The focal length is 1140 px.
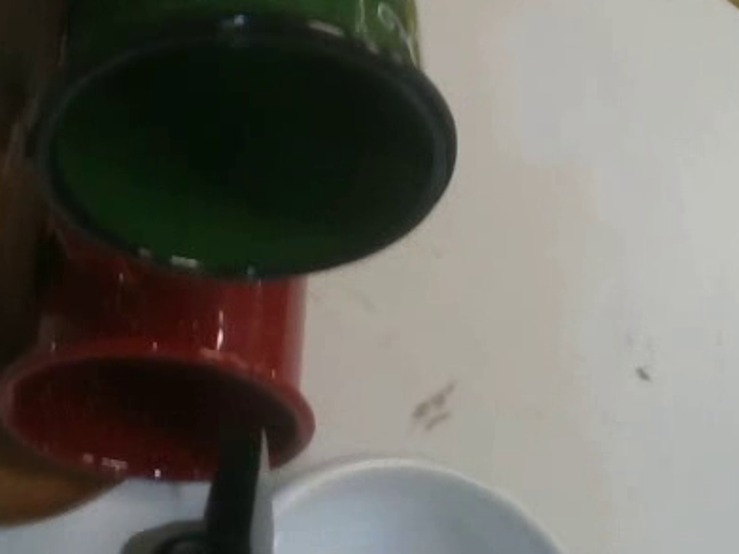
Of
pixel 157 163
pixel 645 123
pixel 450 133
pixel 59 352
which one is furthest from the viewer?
pixel 645 123

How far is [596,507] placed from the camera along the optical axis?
0.50 metres

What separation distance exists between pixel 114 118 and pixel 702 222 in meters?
0.38

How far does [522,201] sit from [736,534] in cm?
17.5

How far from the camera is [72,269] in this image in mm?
329

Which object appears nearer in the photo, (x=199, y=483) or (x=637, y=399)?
(x=199, y=483)

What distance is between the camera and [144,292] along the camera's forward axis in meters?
0.33

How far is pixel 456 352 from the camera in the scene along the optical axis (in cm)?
50.6

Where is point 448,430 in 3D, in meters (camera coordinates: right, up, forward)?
(0.034, -0.065, 0.490)

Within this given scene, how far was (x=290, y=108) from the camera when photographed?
296mm

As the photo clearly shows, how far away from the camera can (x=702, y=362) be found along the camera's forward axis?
0.54 meters

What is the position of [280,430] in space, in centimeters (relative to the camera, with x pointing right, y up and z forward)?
(-3.0, -5.1, 38.1)

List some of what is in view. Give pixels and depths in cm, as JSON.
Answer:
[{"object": "green mug", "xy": [254, 148], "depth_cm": 29.5}]

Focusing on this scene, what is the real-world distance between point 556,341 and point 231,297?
0.742ft

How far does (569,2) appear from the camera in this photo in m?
0.61

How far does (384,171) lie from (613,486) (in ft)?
0.92

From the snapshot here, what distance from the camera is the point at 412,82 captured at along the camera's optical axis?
22.1 cm

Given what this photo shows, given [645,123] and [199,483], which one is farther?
[645,123]
